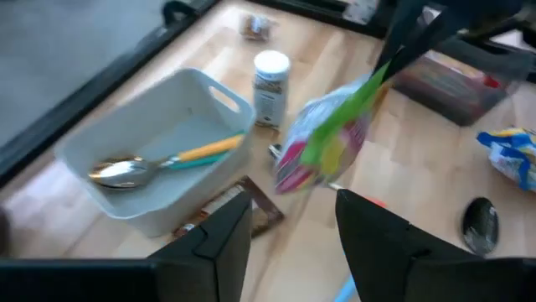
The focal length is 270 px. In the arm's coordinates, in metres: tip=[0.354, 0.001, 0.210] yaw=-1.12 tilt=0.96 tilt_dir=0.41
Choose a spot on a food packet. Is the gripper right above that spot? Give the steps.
Food packet: at (511, 143)
Going straight down, the gripper lands at: (271, 290)
Error right in the image ≈ 0.297 m
Error up in the image ≈ 0.154 m
Image right, in the arm's axes = (cos(yaw), sin(yaw)) = (cos(-1.12), sin(-1.12)) = (0.436, -0.900)
Image up, in the arm's axes = (-sin(yaw), cos(yaw)) = (0.900, 0.436)
Move = error right × image right + error up × image up = 0.297 × (0.436, -0.900) + 0.154 × (0.900, 0.436) = (0.268, -0.200) m
Goal = tip + move = (0.354, 0.001) + (0.268, -0.200) = (0.622, -0.199) m
Length of the move = √(0.268² + (-0.200)²) = 0.334 m
Lined up (within 0.02 m)? 0.334 ≥ 0.02, so no
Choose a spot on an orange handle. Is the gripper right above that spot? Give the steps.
Orange handle: at (228, 143)
Going straight down, the gripper lands at: (271, 290)
Error right in the image ≈ -0.058 m
Error up in the image ≈ 0.170 m
Image right, in the arm's axes = (cos(yaw), sin(yaw)) = (cos(-1.12), sin(-1.12)) = (0.436, -0.900)
Image up, in the arm's axes = (-sin(yaw), cos(yaw)) = (0.900, 0.436)
Move = error right × image right + error up × image up = -0.058 × (0.436, -0.900) + 0.170 × (0.900, 0.436) = (0.128, 0.126) m
Goal = tip + move = (0.354, 0.001) + (0.128, 0.126) = (0.482, 0.127) m
Length of the move = √(0.128² + 0.126²) = 0.180 m
Lined up (within 0.02 m)? 0.180 ≥ 0.02, so no
